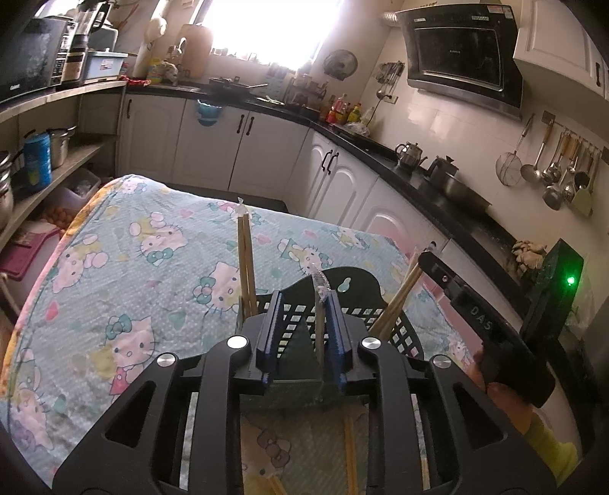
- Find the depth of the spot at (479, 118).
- Maybe 86.4 cm.
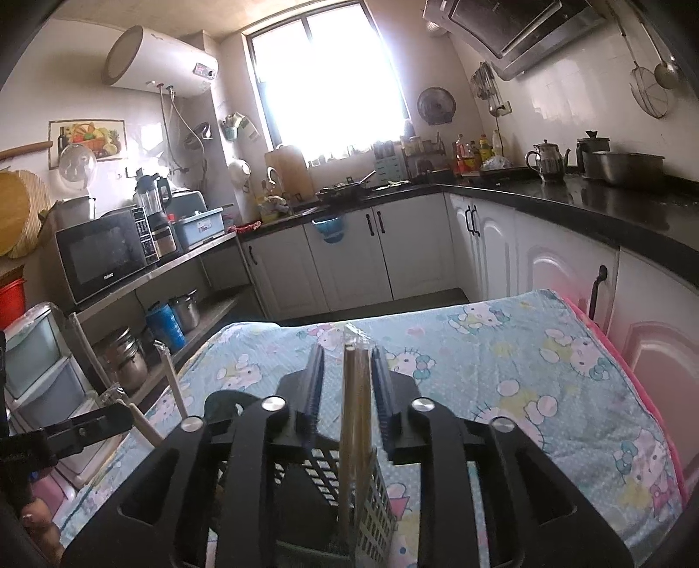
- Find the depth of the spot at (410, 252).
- Maybe 151.5 cm.
